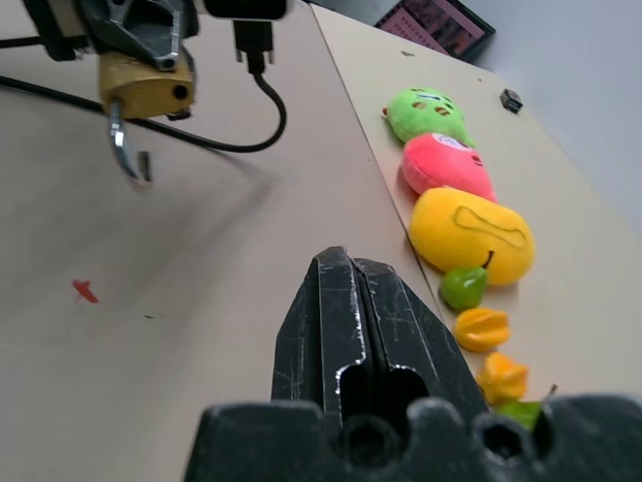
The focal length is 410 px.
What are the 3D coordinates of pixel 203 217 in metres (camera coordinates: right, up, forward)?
(-0.074, 0.015, 0.259)

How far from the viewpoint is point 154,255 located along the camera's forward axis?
0.226 meters

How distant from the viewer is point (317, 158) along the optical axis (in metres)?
0.351

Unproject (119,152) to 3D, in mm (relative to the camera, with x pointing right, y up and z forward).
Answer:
(-63, 28, 128)

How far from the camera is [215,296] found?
22.4cm

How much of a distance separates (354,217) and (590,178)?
1.516ft

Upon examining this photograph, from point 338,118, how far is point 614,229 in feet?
1.293

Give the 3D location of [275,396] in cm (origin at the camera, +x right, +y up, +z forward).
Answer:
(-0.7, -2.3, 6.1)

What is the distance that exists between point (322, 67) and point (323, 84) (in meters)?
0.044

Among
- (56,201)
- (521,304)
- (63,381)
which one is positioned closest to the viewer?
(63,381)

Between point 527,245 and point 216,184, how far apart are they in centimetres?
23.7

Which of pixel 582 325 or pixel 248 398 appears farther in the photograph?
pixel 582 325

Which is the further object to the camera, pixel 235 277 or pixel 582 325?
pixel 582 325

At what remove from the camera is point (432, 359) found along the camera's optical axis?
0.207 feet

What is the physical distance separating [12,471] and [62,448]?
0.015 metres

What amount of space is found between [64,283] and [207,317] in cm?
7.0

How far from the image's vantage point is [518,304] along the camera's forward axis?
1.068 ft

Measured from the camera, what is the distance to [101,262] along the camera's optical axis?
0.688ft

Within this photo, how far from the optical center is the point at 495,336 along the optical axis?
0.854 feet

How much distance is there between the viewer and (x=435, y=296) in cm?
29.4

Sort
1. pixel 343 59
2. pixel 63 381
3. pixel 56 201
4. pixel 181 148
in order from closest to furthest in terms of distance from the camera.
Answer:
pixel 63 381
pixel 56 201
pixel 181 148
pixel 343 59

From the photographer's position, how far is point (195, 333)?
0.675 ft

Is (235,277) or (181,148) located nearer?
(235,277)
